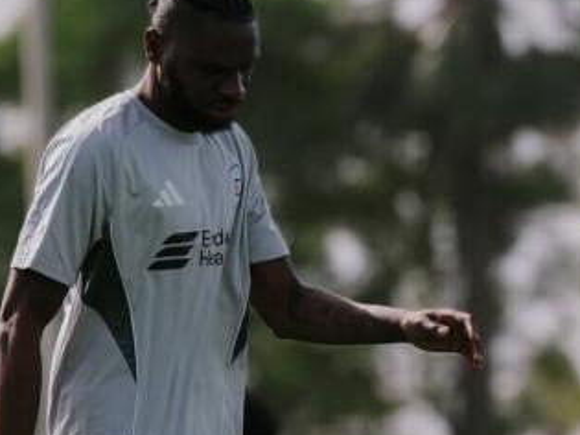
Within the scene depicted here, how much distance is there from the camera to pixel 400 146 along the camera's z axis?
1621 inches

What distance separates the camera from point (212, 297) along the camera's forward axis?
4.01 m

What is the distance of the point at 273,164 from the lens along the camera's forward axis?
43.3 metres

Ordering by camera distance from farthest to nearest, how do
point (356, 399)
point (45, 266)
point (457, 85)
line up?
point (356, 399) > point (457, 85) > point (45, 266)

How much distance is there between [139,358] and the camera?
3898 millimetres

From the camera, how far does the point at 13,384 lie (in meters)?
3.74

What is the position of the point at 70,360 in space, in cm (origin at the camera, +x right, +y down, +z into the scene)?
(-43, 28, 395)

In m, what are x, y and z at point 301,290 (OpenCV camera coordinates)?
(0.02, 0.15, 4.31)

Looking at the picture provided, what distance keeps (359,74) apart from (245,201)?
33.9 metres

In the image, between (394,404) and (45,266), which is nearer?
(45,266)

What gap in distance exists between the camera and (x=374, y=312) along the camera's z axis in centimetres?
414

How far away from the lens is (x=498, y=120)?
3569 centimetres

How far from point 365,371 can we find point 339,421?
140 cm

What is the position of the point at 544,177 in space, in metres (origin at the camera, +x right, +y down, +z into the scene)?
(5.12, -0.80, 41.07)

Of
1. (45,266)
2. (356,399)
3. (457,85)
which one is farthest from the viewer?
(356,399)

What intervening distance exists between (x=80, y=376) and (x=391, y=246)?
1682 inches

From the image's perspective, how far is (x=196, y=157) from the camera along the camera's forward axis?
400 centimetres

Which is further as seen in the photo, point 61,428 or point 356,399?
point 356,399

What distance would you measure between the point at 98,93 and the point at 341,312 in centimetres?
4000

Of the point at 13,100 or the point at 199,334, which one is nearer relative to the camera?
the point at 199,334

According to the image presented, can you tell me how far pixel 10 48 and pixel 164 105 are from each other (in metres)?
43.1

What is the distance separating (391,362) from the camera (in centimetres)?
4750

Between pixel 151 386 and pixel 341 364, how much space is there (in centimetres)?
4196
